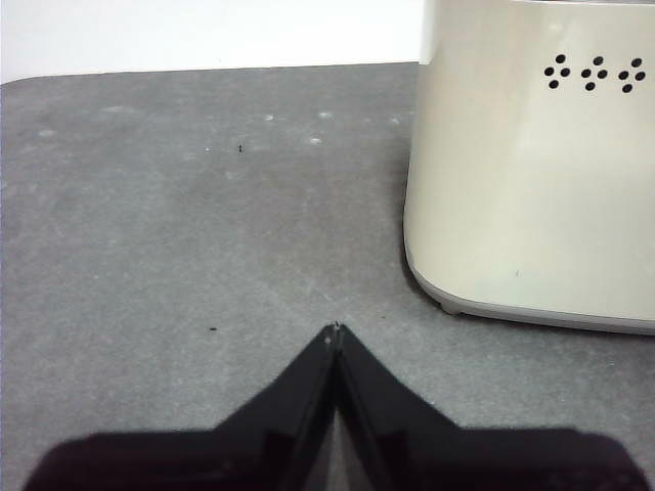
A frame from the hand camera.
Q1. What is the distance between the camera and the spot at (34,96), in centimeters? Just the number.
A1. 60.0

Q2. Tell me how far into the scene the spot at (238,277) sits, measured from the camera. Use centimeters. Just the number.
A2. 30.9

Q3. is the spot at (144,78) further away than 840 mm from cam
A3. Nope.

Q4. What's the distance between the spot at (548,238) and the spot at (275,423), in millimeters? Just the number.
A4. 182

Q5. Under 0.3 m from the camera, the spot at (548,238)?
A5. Yep.

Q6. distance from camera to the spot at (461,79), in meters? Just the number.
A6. 0.195

